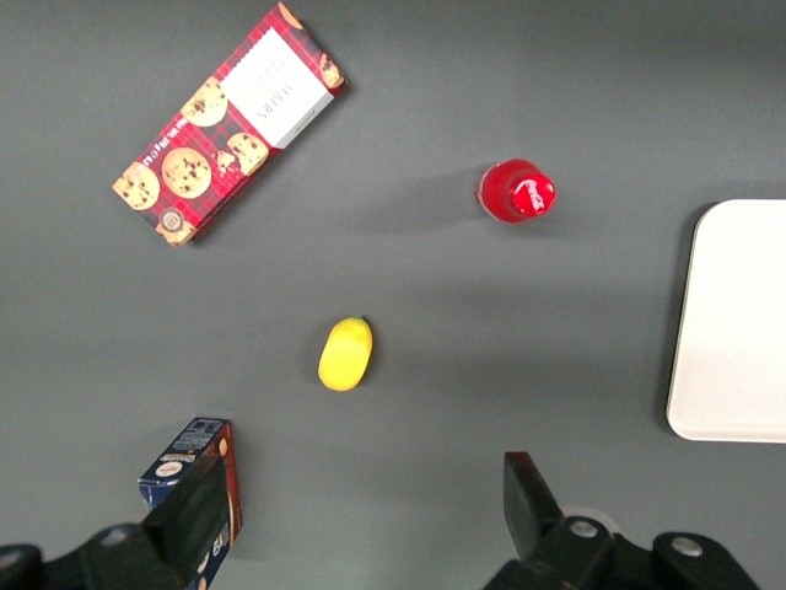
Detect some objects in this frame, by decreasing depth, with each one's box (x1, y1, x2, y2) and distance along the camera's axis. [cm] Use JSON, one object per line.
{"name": "red cookie box", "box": [139, 418, 242, 590], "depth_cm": 52.7}
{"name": "white tray", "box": [667, 200, 786, 442], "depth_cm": 52.1}
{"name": "yellow mango", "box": [318, 317, 372, 392], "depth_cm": 48.9}
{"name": "red cookie box", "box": [113, 2, 346, 246], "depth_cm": 43.4}
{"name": "red bottle", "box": [474, 159, 556, 224], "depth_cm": 32.0}

